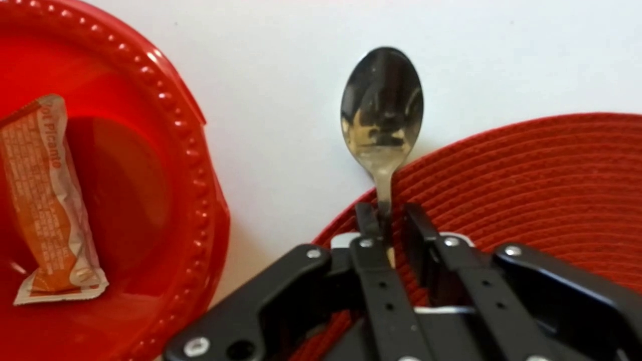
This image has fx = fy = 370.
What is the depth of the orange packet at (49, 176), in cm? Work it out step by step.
True size ≈ 8.8 cm
Edge pixels: (42, 97), (62, 300)
Size in the image = √((62 - 42)² + (300 - 97)²) = 204 px
Depth = focal length × true size / size in the image = 370 × 8.8 / 204 = 16.0 cm
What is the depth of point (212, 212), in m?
0.128
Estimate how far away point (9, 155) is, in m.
0.154
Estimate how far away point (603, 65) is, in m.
0.171
